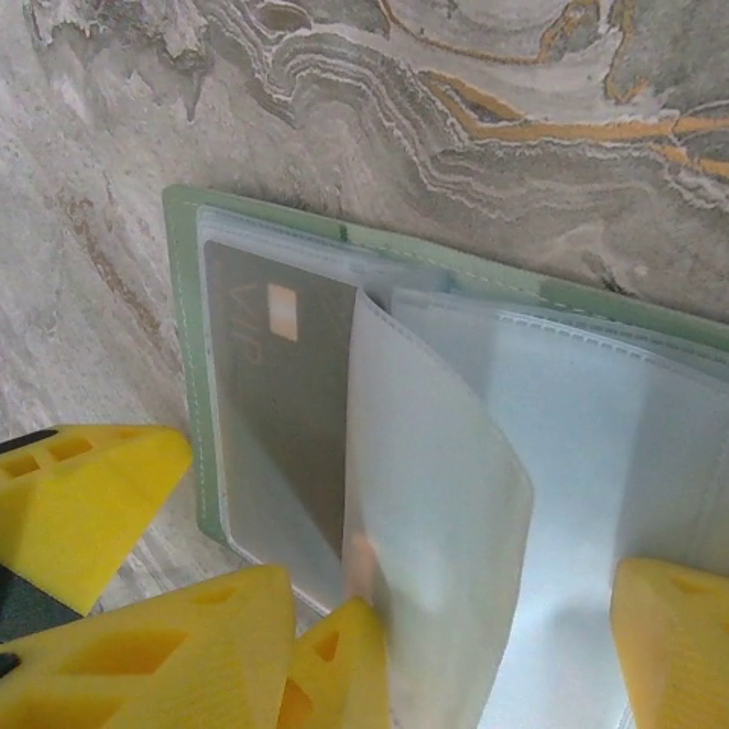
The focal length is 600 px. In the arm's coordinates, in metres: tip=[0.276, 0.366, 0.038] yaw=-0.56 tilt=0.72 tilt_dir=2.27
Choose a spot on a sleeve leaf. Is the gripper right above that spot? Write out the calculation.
Sleeve leaf: at (430, 517)
Spot straight below the gripper: (500, 556)
Gap right in the picture ~ -0.013 m
Gap up in the picture ~ 0.004 m
Picture right, in the arm's axes = (cos(yaw), sin(yaw)) = (cos(-0.56), sin(-0.56)) = (0.847, -0.531)
Picture up, in the arm's axes = (-sin(yaw), cos(yaw)) = (0.531, 0.847)
Move = gap right * picture right + gap up * picture up = -0.013 * (0.847, -0.531) + 0.004 * (0.531, 0.847) = (-0.009, 0.010) m
Target = tip + move = (0.276, 0.366) + (-0.009, 0.010) = (0.267, 0.376) m
Length of the move = sqrt((-0.009)**2 + 0.010**2) = 0.013 m
Lined up (within 0.02 m)? 0.013 < 0.02, so yes
